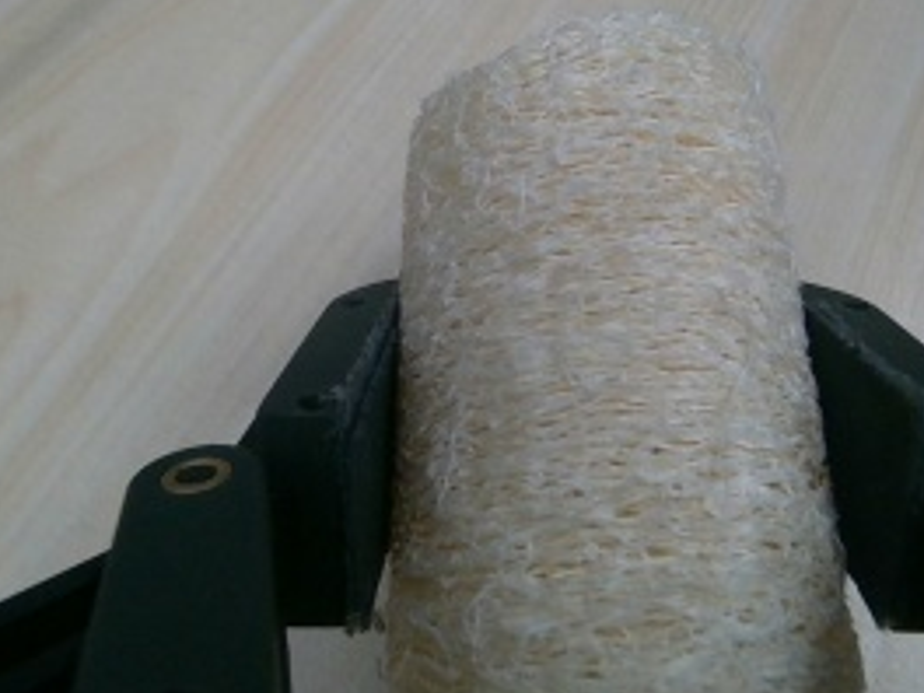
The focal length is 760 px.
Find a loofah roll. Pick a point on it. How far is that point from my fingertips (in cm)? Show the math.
Where the fingertips would meet: pixel (597, 334), depth ≈ 11.2 cm
Loofah roll: pixel (617, 561), depth ≈ 5.4 cm
Ahead = object depth − fingertip depth = 5.4 − 11.2 = -5.8 cm
Right of the fingertips ≈ -0.4 cm
Down from the fingertips ≈ 1.3 cm
Straight-line distance = √(ahead² + right² + down²) = √((-5.8)² + (-0.4)² + 1.3²) = 6.0 cm
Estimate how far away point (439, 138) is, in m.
0.076
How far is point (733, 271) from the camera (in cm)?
6.5
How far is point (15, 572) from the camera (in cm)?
11.5
